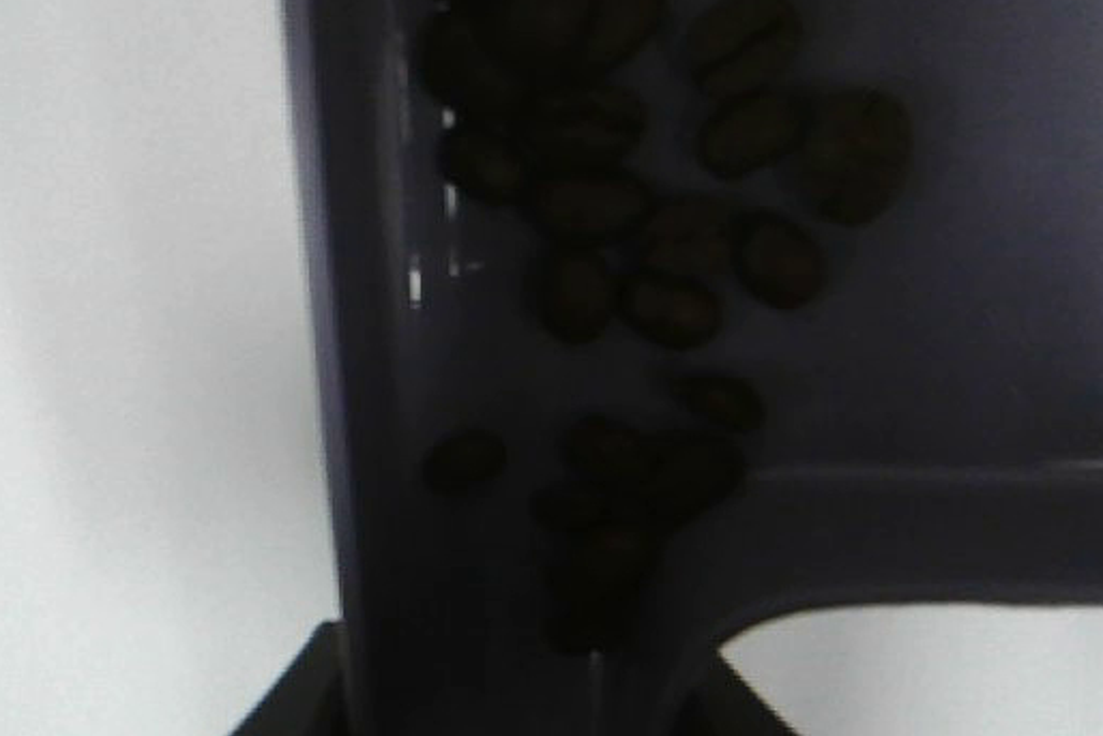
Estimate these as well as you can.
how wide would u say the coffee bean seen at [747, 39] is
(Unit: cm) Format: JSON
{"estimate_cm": 1.2}
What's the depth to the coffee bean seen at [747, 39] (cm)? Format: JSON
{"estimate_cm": 11.1}
